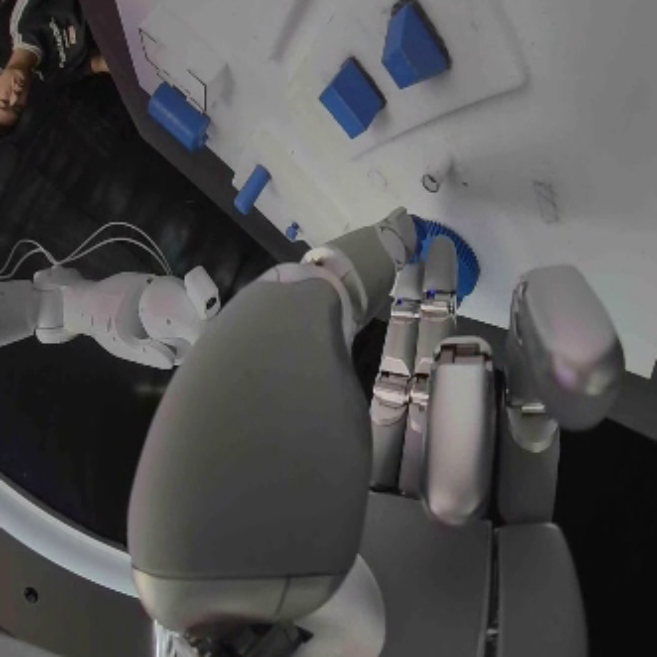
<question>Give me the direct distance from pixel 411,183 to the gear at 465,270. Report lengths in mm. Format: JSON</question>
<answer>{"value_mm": 54}</answer>
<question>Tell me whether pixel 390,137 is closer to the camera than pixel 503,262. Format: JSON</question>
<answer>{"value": true}</answer>
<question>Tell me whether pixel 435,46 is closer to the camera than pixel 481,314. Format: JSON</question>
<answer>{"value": true}</answer>
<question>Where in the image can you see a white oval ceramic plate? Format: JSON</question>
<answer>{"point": null}</answer>
